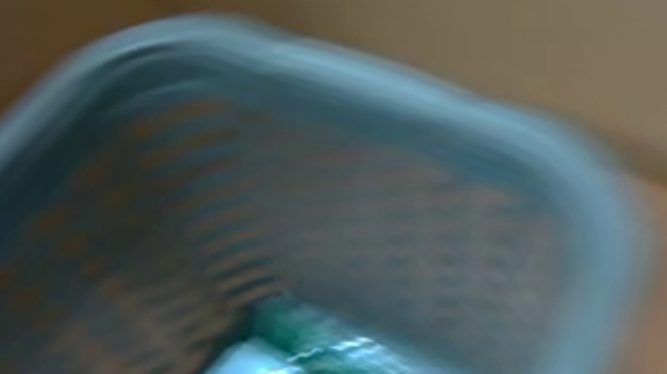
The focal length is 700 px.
Prompt: how far away is the spot at pixel (195, 92) from the camera in this shot
Reply in plain English.
Response: The camera sees the spot at pixel (195, 92) at a depth of 15.4 in.

Prompt: I want to know how far the spot at pixel (629, 229) is from the spot at pixel (195, 92). Reply in plain English.
Response: A straight line from the spot at pixel (629, 229) to the spot at pixel (195, 92) would be 9.4 in long.

Prompt: does the camera sit more than 24 in from the spot at pixel (629, 229)
Response: no

Prompt: how far is the spot at pixel (278, 165) from the spot at pixel (240, 73) in real life
Reply in plain English.
Response: The real-world distance between the spot at pixel (240, 73) and the spot at pixel (278, 165) is approximately 2.6 in.

Prompt: Along the viewing direction, how far away is the spot at pixel (278, 165)? Reply in plain English.
Response: The spot at pixel (278, 165) sits 16.2 in from the camera.

Prompt: is the spot at pixel (526, 43) nearer to camera compared to the spot at pixel (240, 73)
Response: no

